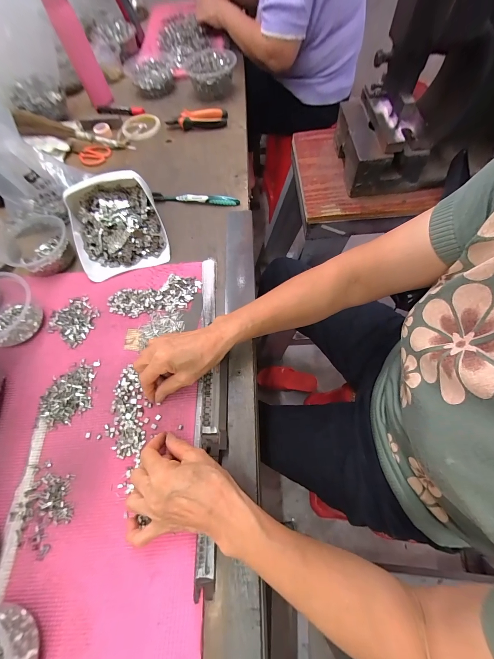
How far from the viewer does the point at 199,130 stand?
672 millimetres

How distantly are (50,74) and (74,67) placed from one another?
0.216 feet

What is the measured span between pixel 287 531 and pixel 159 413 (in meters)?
0.20

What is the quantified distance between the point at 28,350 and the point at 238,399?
33.8 cm

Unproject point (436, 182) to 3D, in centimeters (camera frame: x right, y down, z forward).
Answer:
(38.2, -29.6, 54.7)

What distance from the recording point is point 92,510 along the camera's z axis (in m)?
0.33

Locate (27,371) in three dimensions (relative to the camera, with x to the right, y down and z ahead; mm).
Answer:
(-331, 64, 409)

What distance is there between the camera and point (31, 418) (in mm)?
381

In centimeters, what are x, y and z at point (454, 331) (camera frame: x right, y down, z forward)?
(20.4, 0.2, 26.7)

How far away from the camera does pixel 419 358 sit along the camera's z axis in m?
0.30

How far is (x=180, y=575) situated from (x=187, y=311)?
0.33 m

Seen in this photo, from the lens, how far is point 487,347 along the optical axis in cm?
23.5

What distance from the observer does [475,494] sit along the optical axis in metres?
0.22

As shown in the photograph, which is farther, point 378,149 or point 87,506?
point 378,149

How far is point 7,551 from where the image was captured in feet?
1.03

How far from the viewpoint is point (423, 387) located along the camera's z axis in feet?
0.97

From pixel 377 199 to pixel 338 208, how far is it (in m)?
0.08

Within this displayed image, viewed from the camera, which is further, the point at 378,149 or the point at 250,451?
the point at 378,149

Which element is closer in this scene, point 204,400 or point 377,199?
point 204,400

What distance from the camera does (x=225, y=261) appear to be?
0.48m

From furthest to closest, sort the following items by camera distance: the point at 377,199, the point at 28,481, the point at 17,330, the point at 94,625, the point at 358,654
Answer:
the point at 377,199, the point at 17,330, the point at 28,481, the point at 94,625, the point at 358,654

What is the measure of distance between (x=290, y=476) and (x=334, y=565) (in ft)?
0.95

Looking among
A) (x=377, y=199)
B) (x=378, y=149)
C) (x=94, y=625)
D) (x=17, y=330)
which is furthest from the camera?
(x=377, y=199)
